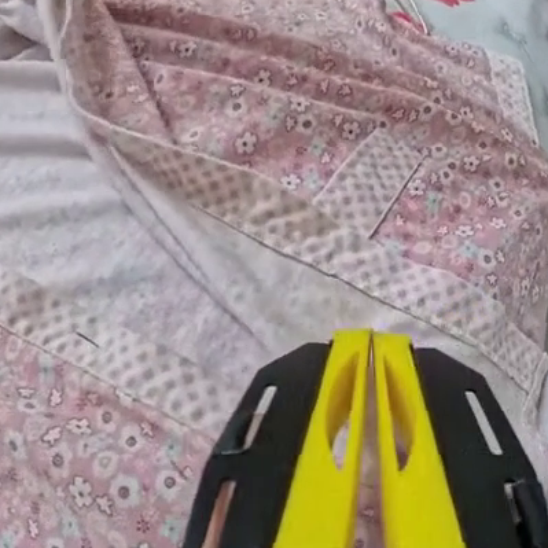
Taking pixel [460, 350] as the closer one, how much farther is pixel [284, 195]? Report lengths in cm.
2.8cm.
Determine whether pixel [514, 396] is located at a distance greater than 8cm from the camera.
Yes.
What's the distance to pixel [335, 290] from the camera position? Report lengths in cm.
17.6cm.
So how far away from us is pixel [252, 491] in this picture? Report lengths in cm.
7.0cm.
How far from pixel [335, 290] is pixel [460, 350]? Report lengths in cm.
6.8cm.
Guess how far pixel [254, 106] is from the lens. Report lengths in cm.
21.9cm.
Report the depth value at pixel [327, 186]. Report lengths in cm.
20.0cm.
